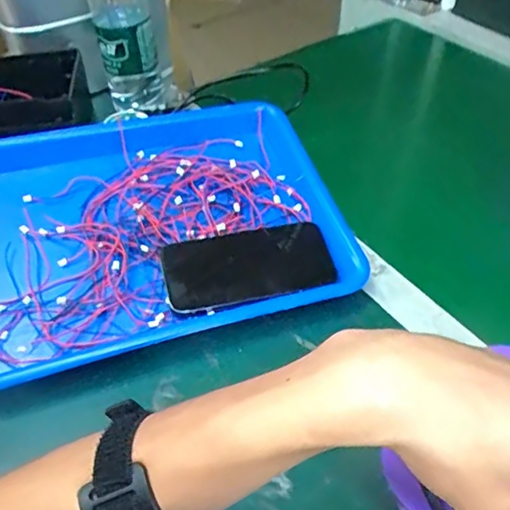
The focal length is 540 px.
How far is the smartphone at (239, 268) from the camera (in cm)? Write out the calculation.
Edges: (165, 283), (328, 250)
True size across the view ≈ 14.2 cm
Apparent size = √((328 - 165)² + (283 - 250)²) = 166 px
Distance from the camera = focal length × true size / apparent size = 540 × 14.2 / 166 = 46.2 cm
